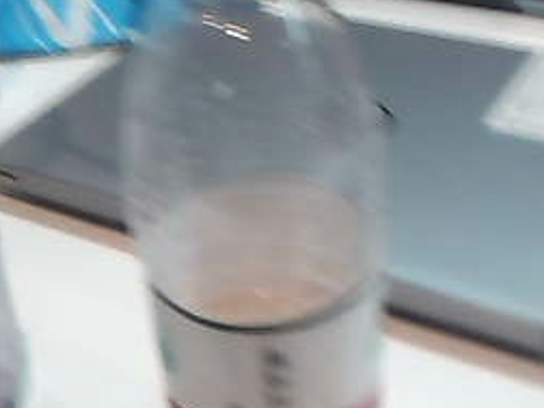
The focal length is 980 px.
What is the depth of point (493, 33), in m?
0.62
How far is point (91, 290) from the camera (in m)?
0.44
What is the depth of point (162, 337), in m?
0.26
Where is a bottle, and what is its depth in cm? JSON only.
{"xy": [253, 150], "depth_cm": 21.3}
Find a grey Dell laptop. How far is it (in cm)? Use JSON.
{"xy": [542, 165], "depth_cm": 46.2}
